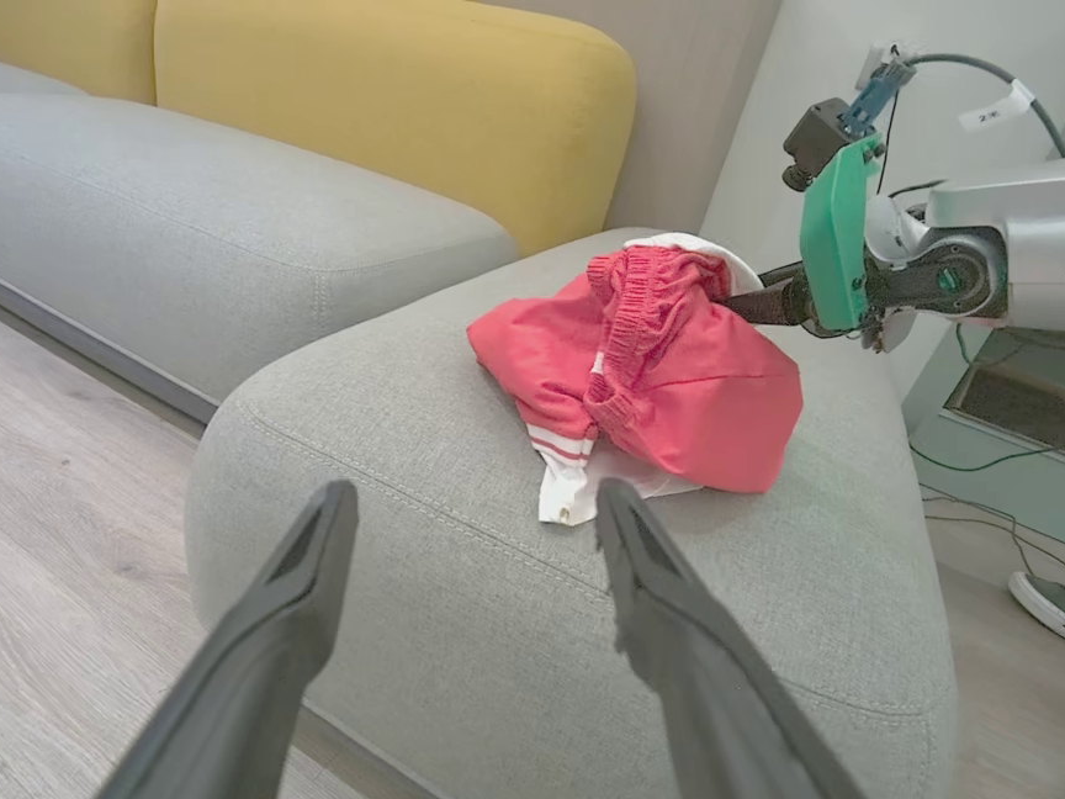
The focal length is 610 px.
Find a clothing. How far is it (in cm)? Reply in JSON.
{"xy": [629, 365], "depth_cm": 37.0}
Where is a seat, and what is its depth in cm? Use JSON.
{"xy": [476, 682], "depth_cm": 37.8}
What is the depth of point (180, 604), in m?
0.671
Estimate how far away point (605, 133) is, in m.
1.146
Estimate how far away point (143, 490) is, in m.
0.812
